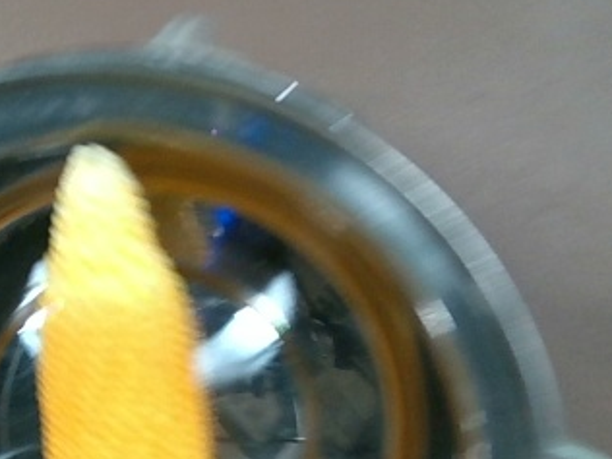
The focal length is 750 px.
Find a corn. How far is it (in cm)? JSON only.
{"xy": [121, 397], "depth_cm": 20.2}
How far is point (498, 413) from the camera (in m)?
0.21
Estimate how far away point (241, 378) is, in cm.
27.5
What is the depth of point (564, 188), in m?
0.31
